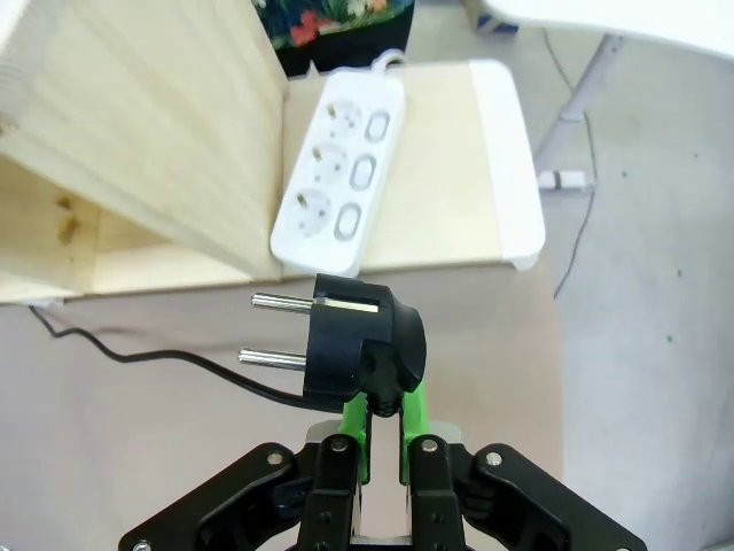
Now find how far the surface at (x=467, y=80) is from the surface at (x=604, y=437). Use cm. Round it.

124 centimeters

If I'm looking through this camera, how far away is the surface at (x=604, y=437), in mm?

1129 millimeters

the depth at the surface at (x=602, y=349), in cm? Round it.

118 centimeters

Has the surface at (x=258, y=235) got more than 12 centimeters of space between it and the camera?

yes

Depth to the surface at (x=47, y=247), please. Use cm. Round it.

28 centimeters

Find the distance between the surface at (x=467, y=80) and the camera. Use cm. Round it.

36 centimeters

